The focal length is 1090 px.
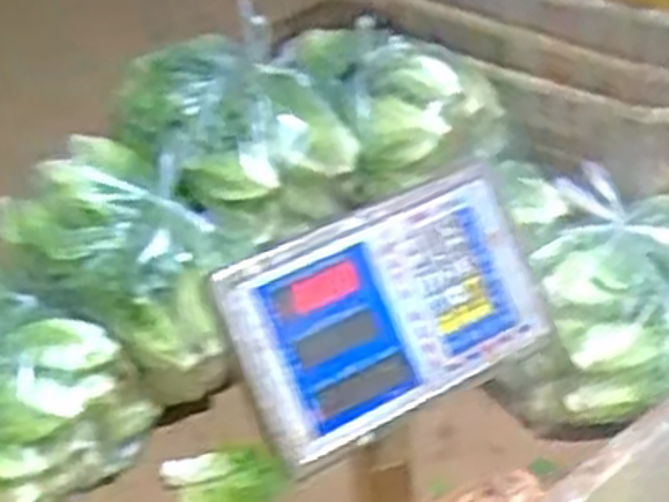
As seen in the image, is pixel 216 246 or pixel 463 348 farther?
pixel 216 246

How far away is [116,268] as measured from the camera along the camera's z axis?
159.4 centimetres

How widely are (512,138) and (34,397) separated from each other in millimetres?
927

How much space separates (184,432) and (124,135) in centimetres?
47.4

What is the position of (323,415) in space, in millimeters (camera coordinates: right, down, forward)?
(-7, 110, 726)

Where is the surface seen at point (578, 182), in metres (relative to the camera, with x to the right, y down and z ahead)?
(0.407, -0.114, 1.805)

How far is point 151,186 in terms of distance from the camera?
1.655m

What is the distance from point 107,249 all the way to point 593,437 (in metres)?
0.803

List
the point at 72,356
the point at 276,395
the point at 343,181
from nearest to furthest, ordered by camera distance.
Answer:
the point at 276,395 → the point at 72,356 → the point at 343,181

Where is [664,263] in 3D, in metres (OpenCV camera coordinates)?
(0.501, 0.020, 1.639)

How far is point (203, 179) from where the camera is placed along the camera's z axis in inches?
66.66

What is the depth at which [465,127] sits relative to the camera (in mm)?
1792

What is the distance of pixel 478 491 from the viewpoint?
3.447ft

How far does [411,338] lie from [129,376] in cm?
92.2

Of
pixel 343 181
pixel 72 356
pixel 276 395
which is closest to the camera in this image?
pixel 276 395

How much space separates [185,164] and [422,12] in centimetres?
53.3

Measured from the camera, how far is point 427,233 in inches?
30.54

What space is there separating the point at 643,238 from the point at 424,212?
972 millimetres

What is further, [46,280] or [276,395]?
[46,280]

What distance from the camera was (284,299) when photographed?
2.389ft

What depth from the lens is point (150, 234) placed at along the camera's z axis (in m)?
1.634

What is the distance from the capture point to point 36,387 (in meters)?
1.536

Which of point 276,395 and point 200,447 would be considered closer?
point 276,395
